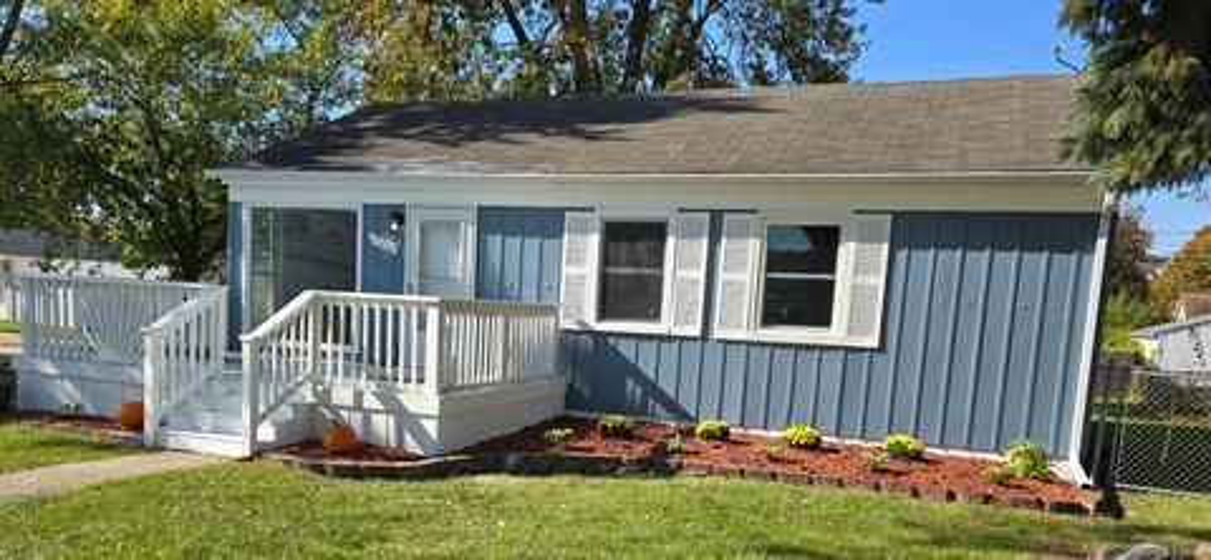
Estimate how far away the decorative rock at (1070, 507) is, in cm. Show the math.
Endpoints: (1045, 506), (1088, 509)
Real size ~ 31.9 cm
Size in pixels = sqrt((1088 - 1045)**2 + (509 - 506)**2) = 43 px
Focal length ~ 810 px
Depth = focal length * real size / size in pixels = 810 * 31.9 / 43 = 600.9 cm
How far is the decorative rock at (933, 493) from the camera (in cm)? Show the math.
Endpoints: (917, 493), (954, 495)
Real size ~ 28.4 cm
Size in pixels = sqrt((954 - 917)**2 + (495 - 493)**2) = 37 px
Depth = focal length * real size / size in pixels = 810 * 28.4 / 37 = 621.7 cm
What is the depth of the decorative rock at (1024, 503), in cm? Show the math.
Endpoints: (1005, 501), (1043, 504)
Real size ~ 28.5 cm
Size in pixels = sqrt((1043 - 1005)**2 + (504 - 501)**2) = 38 px
Depth = focal length * real size / size in pixels = 810 * 28.5 / 38 = 607.5 cm
